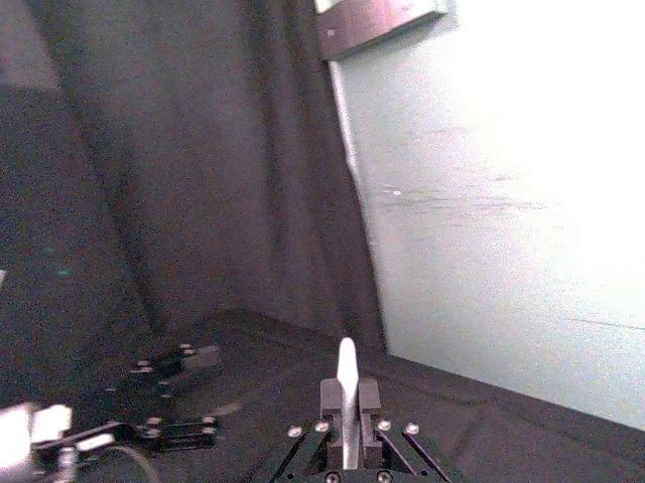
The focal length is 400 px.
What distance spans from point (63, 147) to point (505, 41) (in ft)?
2.403

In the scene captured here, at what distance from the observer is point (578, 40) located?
1.790 feet

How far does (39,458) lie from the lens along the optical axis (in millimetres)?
295

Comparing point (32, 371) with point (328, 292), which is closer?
point (32, 371)

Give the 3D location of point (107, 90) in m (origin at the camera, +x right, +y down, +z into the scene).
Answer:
(-0.374, -0.266, 0.686)

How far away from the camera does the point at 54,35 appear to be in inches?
25.01

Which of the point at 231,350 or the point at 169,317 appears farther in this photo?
the point at 169,317

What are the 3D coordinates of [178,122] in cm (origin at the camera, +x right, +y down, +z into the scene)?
(-27.4, -23.1, 75.8)

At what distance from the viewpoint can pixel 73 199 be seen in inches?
26.48

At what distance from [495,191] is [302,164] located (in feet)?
1.293

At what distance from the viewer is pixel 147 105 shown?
0.724 metres

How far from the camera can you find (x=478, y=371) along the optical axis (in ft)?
2.703

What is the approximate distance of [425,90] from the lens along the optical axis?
0.725 m

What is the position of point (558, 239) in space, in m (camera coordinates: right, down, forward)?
(0.384, -0.004, 0.639)

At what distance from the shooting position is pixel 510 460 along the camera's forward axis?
0.354 meters

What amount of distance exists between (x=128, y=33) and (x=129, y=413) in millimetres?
653

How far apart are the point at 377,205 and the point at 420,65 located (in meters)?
0.298

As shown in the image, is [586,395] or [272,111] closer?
[586,395]

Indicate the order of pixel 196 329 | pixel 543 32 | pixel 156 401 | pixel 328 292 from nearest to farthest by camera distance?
pixel 156 401
pixel 543 32
pixel 196 329
pixel 328 292

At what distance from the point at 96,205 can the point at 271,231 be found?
1.122 feet

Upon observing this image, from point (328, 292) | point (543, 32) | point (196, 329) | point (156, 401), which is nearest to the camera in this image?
point (156, 401)

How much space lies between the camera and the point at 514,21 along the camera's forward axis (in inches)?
23.35

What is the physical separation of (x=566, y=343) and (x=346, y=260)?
0.452m
